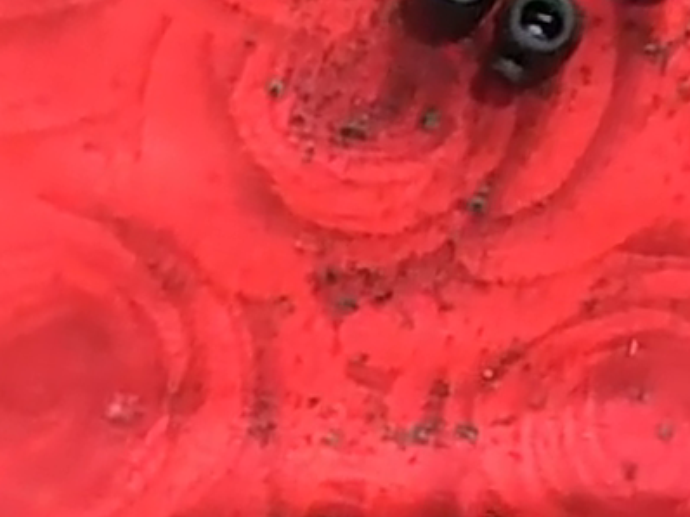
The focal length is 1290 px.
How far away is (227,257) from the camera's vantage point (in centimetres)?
23.4

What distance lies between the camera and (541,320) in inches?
9.20

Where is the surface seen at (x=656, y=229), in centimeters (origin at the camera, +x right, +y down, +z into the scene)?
(5.8, -0.5, 23.6)

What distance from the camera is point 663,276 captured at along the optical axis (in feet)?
0.779

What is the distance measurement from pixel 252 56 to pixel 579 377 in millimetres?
84

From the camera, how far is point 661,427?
0.767ft

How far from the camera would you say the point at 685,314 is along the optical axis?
23.7 centimetres

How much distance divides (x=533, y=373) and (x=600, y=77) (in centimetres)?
5.7

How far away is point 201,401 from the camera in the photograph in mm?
233

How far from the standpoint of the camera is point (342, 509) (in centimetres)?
22.8

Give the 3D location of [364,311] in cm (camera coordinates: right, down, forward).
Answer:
(0.4, 1.0, 23.5)

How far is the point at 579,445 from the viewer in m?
0.231

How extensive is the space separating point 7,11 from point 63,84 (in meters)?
0.016

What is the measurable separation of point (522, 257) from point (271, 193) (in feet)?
0.155

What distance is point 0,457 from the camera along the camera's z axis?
230mm

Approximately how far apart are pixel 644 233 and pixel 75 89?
4.16 inches

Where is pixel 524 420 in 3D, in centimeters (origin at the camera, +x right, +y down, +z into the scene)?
(3.3, 3.0, 23.3)

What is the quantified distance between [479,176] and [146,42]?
64mm
